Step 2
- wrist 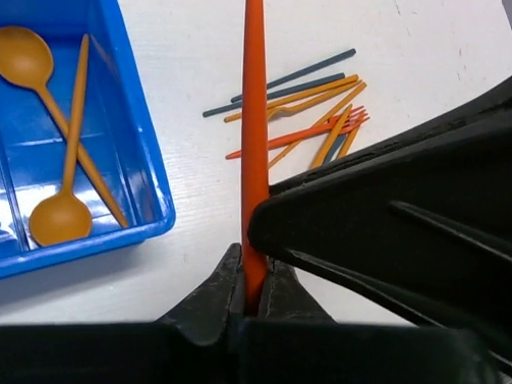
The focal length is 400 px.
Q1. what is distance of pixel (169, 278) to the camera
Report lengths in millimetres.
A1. around 338 mm

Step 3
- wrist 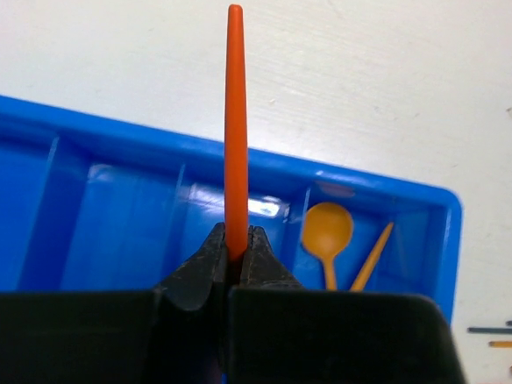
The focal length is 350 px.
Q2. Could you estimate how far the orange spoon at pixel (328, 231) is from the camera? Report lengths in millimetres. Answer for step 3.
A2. around 267 mm

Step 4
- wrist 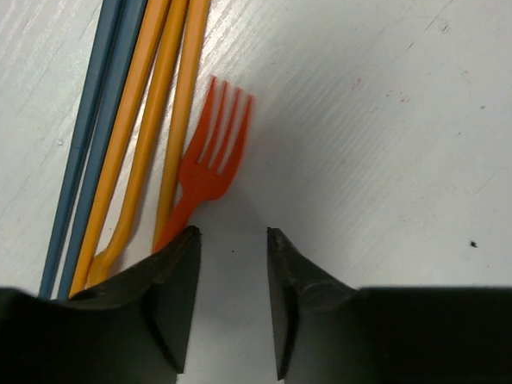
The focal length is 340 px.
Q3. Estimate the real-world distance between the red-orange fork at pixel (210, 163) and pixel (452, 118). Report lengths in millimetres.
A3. around 105 mm

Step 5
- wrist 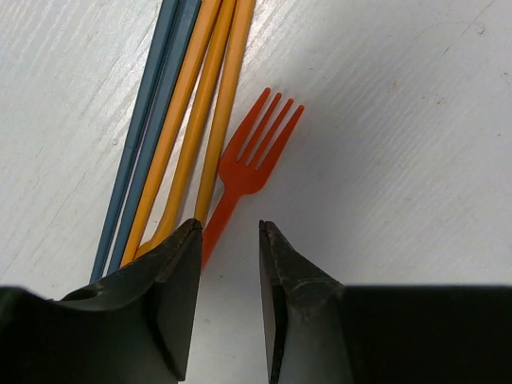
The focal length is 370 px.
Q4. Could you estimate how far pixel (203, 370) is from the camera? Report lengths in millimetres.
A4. around 198 mm

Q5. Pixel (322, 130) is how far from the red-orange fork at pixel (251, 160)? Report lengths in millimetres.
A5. around 33 mm

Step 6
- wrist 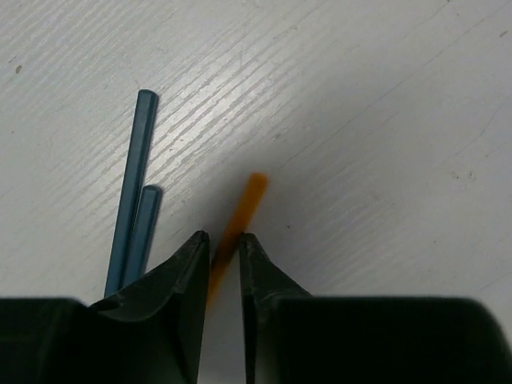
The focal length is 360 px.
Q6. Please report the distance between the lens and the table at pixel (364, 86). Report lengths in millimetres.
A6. around 146 mm

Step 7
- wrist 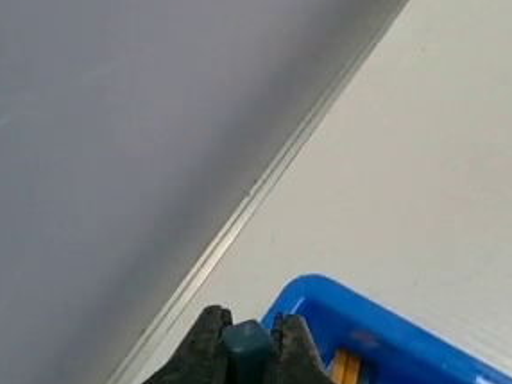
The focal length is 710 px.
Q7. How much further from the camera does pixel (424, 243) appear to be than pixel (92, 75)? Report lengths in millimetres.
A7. around 49 mm

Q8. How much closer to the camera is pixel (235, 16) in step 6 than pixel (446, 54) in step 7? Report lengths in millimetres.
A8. 263 mm

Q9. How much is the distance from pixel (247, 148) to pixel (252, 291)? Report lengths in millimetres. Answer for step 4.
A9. around 68 mm

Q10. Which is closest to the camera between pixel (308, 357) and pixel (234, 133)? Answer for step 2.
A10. pixel (308, 357)

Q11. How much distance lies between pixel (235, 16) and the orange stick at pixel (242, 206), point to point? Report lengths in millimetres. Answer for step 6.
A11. around 74 mm

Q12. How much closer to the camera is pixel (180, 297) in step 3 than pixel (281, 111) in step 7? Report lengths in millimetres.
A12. 369 mm

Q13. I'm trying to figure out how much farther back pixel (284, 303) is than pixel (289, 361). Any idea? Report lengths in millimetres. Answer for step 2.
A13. around 56 mm

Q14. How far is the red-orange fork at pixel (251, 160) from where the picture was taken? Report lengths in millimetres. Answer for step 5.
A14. around 165 mm

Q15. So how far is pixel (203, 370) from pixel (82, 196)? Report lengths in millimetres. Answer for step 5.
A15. around 111 mm

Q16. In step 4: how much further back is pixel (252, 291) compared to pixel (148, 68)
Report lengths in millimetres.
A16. around 34 mm

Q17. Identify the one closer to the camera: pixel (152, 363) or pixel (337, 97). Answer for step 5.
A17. pixel (152, 363)

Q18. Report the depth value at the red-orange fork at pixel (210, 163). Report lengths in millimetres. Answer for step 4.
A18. around 141 mm

